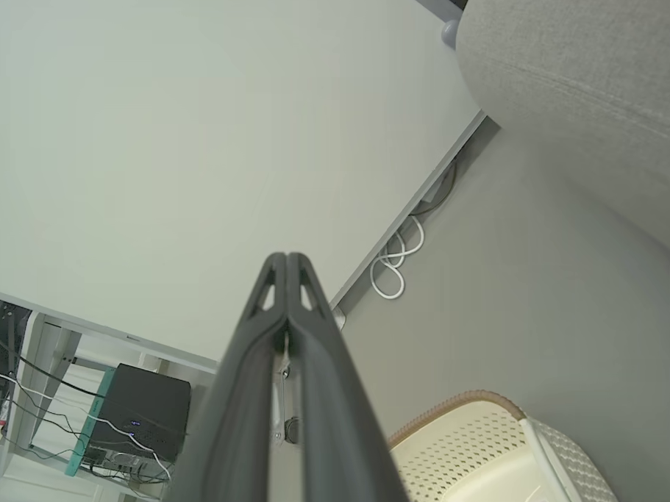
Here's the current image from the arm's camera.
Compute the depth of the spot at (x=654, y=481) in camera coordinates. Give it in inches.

~15.3 inches

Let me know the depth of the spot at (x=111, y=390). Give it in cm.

~176.8 centimetres

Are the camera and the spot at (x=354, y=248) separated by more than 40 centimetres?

yes

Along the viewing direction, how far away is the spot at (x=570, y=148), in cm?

~28.8 centimetres

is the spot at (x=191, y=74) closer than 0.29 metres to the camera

no

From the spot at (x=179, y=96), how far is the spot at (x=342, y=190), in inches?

~14.6 inches

